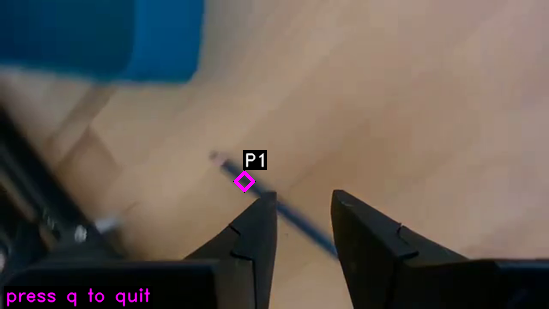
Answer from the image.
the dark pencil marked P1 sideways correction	3.3 centimetres left
